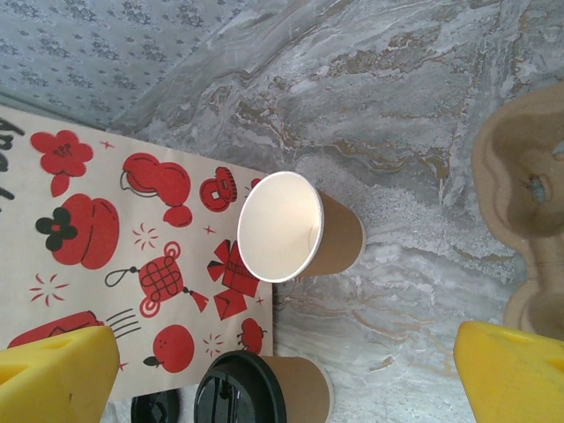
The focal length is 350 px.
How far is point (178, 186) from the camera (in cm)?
31.5
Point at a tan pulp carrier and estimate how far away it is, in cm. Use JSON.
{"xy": [529, 202], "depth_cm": 22.6}
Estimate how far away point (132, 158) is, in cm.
29.0
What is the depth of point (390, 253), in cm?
30.0
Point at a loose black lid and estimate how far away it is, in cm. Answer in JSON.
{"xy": [154, 410], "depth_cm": 46.7}
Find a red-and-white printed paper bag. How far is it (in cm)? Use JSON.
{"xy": [131, 256], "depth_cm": 27.8}
